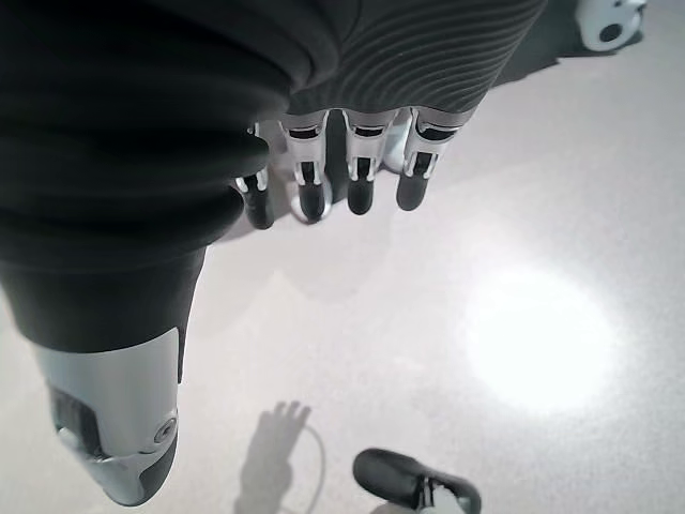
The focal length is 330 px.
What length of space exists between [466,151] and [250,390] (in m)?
0.64

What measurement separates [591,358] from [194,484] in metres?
0.68

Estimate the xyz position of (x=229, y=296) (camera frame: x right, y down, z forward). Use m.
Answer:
(-0.235, 0.077, 0.712)

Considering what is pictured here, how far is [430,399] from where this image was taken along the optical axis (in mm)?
526

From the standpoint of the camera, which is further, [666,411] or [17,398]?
[17,398]

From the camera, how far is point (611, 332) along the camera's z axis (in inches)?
19.12

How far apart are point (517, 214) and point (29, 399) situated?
1142 millimetres

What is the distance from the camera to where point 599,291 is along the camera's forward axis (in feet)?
1.67

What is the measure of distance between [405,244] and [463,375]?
250mm

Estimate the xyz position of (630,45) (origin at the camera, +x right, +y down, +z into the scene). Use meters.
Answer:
(0.603, -0.444, 0.662)

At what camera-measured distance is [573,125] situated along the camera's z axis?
627 millimetres

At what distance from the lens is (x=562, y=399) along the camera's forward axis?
1.556 feet

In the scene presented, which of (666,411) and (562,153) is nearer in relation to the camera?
(666,411)

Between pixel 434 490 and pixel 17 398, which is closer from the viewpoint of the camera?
pixel 434 490

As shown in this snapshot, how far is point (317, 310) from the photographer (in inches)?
25.11

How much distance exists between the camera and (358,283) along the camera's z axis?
0.63 metres

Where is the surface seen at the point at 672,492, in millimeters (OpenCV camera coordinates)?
(427, 294, 406)

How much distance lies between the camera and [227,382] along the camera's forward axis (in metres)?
0.64

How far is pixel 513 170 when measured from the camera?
2.051ft

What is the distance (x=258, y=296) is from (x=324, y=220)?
21.5 centimetres

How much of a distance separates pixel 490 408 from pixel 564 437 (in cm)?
9.7
